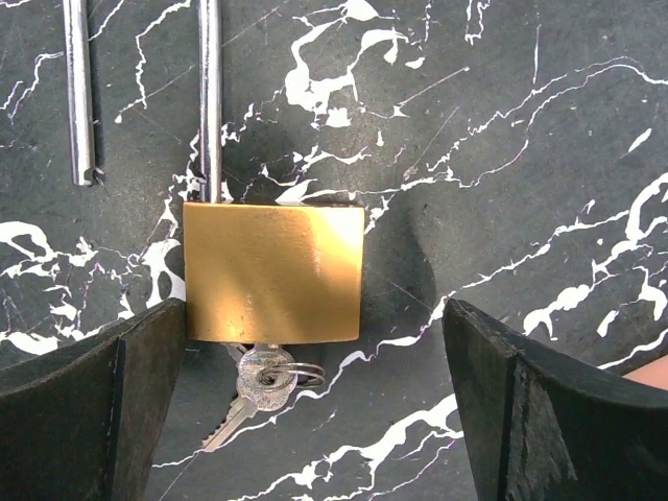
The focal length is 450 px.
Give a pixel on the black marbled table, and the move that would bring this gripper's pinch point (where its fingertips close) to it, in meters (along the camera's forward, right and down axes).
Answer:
(542, 157), offset (0.009, 0.080, -0.052)

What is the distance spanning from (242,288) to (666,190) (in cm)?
15.7

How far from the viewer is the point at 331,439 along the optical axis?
0.579 feet

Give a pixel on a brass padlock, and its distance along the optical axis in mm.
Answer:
(272, 272), 143 mm

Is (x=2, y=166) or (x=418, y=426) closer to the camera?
(x=2, y=166)

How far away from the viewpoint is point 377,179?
155mm

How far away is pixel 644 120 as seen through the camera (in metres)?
0.158

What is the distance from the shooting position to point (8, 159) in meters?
0.144

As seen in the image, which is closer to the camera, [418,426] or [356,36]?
[356,36]

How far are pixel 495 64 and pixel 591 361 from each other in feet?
0.395

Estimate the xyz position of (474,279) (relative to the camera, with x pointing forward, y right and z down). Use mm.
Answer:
(166, 52, 11)

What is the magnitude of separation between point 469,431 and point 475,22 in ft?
0.413

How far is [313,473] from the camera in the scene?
0.179 meters

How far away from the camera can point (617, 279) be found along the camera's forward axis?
0.171 meters

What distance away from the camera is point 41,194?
0.147m

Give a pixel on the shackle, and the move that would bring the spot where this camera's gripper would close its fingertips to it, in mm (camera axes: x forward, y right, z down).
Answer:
[208,94], offset (-10, -32, -67)

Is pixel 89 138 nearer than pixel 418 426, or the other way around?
pixel 89 138

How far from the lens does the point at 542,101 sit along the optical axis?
0.503 feet

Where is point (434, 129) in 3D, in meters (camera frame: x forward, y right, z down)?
(0.153, 0.034, -0.041)

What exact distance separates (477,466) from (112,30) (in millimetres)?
163

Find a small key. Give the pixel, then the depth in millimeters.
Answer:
(255, 388), 163 millimeters
